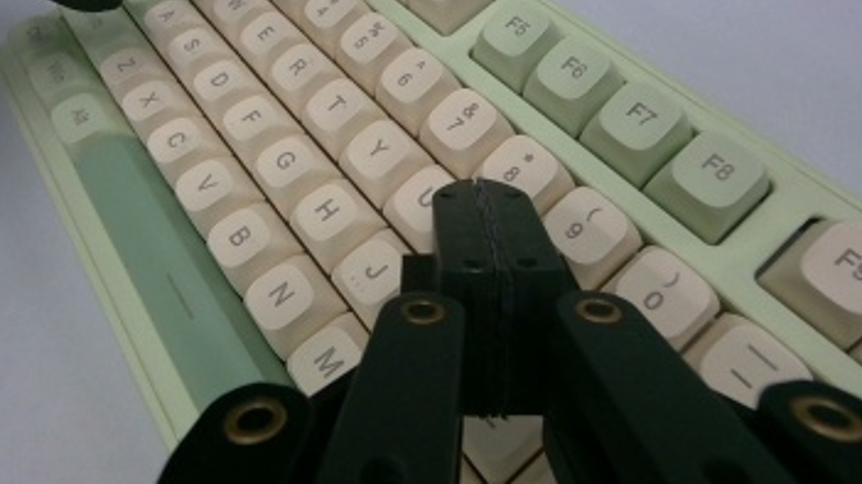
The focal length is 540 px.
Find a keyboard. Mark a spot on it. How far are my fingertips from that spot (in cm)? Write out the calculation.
Where the fingertips would meet: at (471, 219), depth ≈ 11.2 cm
Keyboard: at (327, 70), depth ≈ 14.4 cm
Ahead = object depth - fingertip depth = 14.4 - 11.2 = 3.2 cm
Right of the fingertips ≈ -3.6 cm
Down from the fingertips ≈ -3.9 cm
Distance = √(ahead² + right² + down²) = √(3.2² + (-3.6)² + (-3.9)²) = 6.2 cm
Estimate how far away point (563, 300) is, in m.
0.072
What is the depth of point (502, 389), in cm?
7.7
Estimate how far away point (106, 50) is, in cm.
16.6
